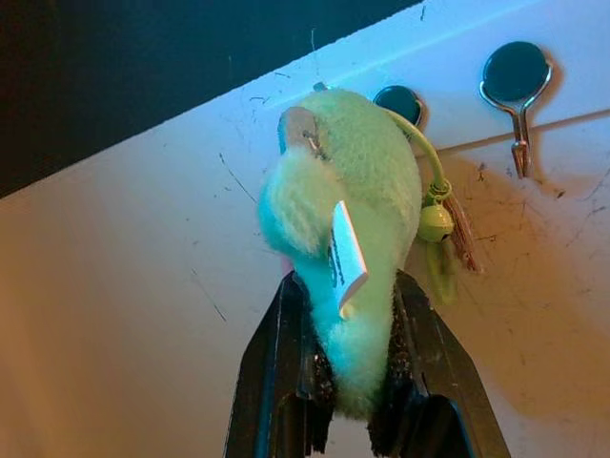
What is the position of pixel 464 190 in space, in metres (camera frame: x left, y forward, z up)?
(-0.060, 0.144, 0.013)

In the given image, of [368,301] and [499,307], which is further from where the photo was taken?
[499,307]

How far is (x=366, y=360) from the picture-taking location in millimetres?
70

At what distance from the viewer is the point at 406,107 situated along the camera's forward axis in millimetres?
145

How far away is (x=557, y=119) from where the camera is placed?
0.411 ft

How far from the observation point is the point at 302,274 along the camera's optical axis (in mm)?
79

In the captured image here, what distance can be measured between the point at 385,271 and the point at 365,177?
0.023m

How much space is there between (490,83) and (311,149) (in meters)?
0.081

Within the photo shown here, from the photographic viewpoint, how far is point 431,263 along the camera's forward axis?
155 mm

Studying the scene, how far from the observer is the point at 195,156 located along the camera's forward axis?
0.214 metres

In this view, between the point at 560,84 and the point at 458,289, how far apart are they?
7.9cm

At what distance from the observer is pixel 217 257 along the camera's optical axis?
0.729 ft

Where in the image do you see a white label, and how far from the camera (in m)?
[346, 255], 0.071 m

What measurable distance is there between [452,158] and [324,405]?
0.107 m

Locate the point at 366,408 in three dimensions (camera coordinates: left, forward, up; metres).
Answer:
(-0.011, 0.071, -0.034)

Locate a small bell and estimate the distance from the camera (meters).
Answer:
(435, 221), 0.144 meters

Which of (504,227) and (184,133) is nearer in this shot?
(504,227)

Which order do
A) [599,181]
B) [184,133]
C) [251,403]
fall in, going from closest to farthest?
[251,403] → [599,181] → [184,133]

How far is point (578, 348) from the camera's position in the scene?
137 mm
